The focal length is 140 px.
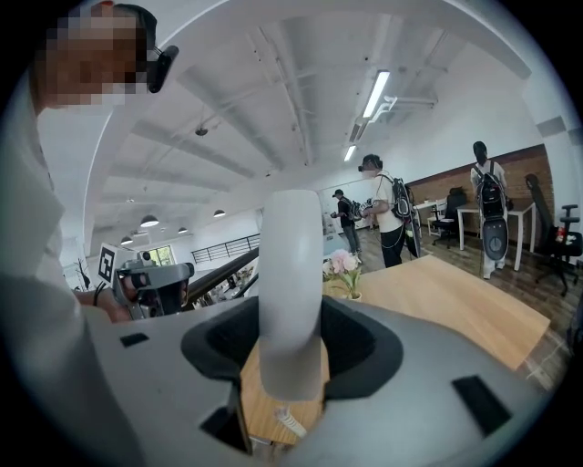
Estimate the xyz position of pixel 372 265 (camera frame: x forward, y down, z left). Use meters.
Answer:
(2.333, 0.644, -1.521)

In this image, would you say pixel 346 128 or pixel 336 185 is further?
pixel 336 185

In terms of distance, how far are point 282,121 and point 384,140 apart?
343.7 centimetres

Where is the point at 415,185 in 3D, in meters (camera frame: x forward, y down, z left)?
(3.030, -1.316, -3.564)

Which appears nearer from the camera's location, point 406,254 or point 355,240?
point 406,254

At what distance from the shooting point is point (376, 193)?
4.089ft

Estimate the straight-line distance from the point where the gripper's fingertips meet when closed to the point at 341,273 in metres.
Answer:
0.41

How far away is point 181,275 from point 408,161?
4.93 metres

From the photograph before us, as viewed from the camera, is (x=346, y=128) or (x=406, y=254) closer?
(x=406, y=254)

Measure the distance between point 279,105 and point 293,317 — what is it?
136.31 inches

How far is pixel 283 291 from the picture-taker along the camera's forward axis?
0.261ft

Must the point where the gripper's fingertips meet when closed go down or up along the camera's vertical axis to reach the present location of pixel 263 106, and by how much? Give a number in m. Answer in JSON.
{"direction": "up", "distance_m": 2.608}

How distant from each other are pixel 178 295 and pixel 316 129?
4.32 m

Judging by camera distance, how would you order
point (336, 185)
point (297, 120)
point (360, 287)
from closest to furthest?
point (360, 287)
point (297, 120)
point (336, 185)

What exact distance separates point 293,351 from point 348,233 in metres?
3.29

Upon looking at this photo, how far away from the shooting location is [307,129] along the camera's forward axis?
10.327ft

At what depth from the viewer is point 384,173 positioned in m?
1.22

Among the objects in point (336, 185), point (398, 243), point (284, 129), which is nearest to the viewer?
point (398, 243)

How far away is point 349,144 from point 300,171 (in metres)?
2.30

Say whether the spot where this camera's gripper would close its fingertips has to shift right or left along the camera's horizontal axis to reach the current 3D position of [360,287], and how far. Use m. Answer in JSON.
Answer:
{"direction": "right", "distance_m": 0.383}

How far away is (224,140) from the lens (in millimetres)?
3043

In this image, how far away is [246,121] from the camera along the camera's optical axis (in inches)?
101.78

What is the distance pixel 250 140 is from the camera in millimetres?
3153

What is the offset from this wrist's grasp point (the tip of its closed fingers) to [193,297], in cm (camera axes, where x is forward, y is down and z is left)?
(44.7, 27.1, 47.0)

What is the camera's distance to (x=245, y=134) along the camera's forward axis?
290.2 cm

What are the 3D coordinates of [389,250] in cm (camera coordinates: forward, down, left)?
(129.1, 20.2, -105.6)

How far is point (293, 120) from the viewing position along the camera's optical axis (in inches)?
112.71
